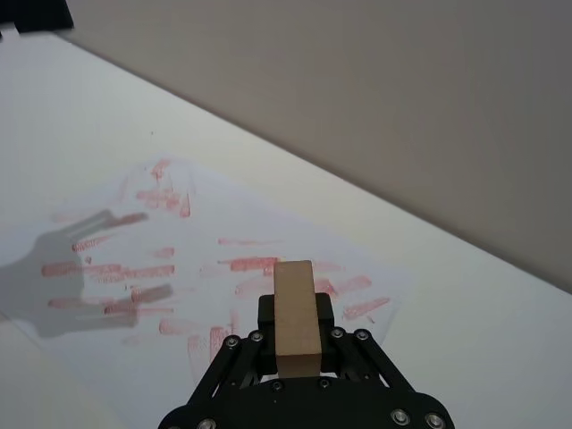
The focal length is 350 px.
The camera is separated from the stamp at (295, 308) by 0.15 meters.
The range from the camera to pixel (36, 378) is 0.22 meters.
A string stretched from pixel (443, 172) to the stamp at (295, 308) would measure 0.27 meters.
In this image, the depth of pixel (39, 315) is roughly 0.25 meters.
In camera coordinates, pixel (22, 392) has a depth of 0.22 meters.
